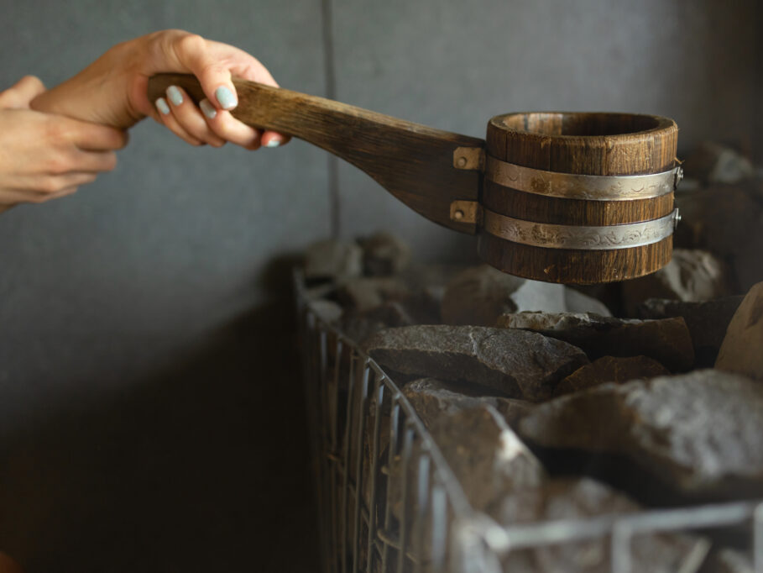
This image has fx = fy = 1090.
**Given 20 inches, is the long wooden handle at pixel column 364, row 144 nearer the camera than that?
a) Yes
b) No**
b

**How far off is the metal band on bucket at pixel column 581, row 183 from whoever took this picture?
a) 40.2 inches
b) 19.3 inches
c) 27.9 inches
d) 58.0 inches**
c

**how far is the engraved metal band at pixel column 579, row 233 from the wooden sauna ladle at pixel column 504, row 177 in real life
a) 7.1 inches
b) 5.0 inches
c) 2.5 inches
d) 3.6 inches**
c

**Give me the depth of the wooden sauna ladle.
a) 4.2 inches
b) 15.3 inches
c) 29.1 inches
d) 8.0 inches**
c

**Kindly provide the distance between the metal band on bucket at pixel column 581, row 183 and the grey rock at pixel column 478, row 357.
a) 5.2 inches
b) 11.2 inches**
a

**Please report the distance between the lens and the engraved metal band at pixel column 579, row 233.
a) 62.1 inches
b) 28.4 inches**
b

